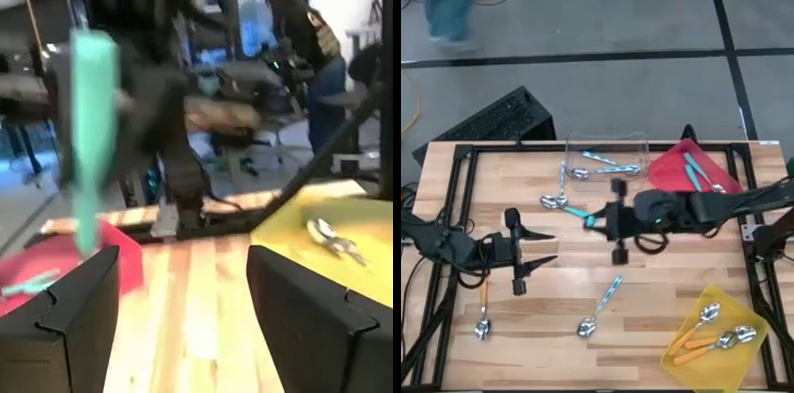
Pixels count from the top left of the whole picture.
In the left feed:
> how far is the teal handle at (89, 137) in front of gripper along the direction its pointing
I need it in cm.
6.5 cm
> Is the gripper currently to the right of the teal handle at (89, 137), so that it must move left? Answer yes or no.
Yes
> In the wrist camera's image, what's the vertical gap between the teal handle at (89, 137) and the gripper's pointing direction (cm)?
Up 2.7 cm
